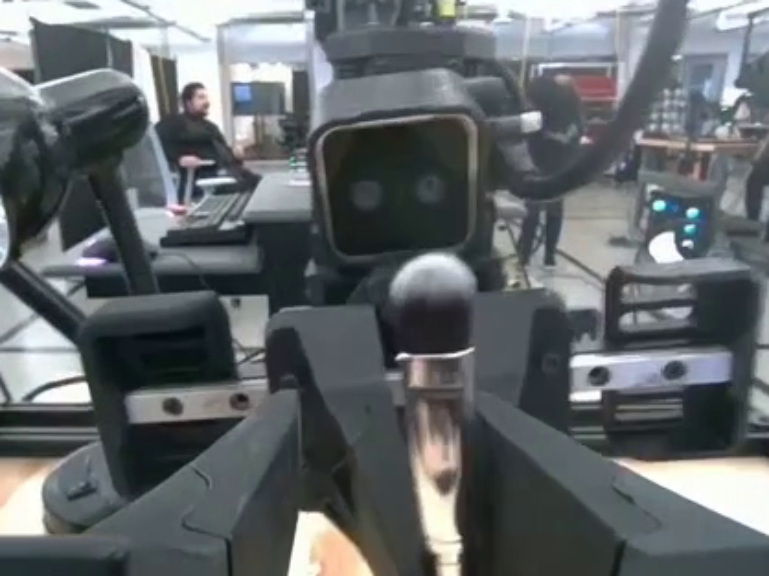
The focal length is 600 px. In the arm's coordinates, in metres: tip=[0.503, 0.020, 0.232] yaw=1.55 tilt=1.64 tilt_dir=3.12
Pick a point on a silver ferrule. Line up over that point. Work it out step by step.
Silver ferrule: pixel (436, 372)
Going straight down, the gripper lands at: (379, 469)
Offset right in the picture ~ 0.006 m
Offset up in the picture ~ -0.012 m, after correcting for the viewing angle (in raw pixels, the point is above the landing spot)
Picture right, in the arm's axes = (cos(yaw), sin(yaw)) = (cos(1.55), sin(1.55)) = (0.021, 1.000)
Picture up, in the arm's axes = (-sin(yaw), cos(yaw)) = (-1.000, 0.021)
Move = offset right * picture right + offset up * picture up = 0.006 * (0.021, 1.000) + (-0.012) * (-1.000, 0.021) = (0.012, 0.006) m
Target = tip + move = (0.503, 0.020) + (0.012, 0.006) = (0.515, 0.026) m
Distance to move = sqrt(0.012**2 + 0.006**2) = 0.013 m
Lined up to begin with (within 0.02 m)? 0.013 < 0.02, so yes
